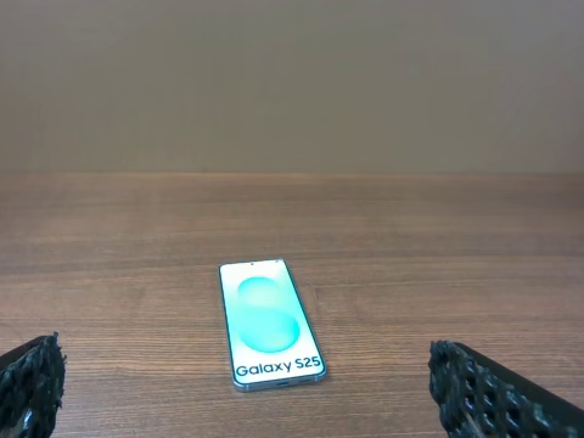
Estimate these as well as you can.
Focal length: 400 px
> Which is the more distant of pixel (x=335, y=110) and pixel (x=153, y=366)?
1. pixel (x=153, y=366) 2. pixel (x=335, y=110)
2. pixel (x=335, y=110)
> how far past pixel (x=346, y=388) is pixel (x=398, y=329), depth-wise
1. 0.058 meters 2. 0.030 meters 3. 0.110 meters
1. 0.058 meters
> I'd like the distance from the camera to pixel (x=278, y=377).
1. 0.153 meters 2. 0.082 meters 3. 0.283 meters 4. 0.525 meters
3. 0.283 meters
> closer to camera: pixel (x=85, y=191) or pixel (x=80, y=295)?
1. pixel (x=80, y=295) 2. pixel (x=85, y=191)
1. pixel (x=80, y=295)
